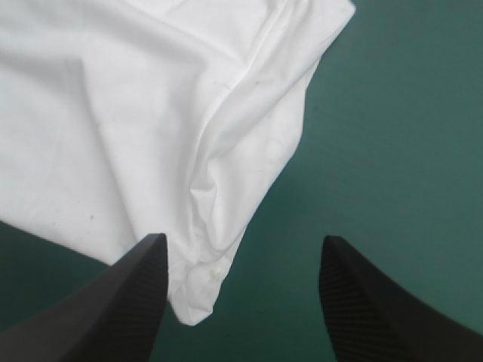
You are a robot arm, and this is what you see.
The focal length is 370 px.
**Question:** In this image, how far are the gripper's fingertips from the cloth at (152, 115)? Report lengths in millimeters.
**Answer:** 175 mm away.

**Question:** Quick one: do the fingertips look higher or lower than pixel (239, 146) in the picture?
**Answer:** The fingertips are lower in the picture.

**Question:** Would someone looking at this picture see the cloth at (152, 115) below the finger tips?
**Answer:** No.

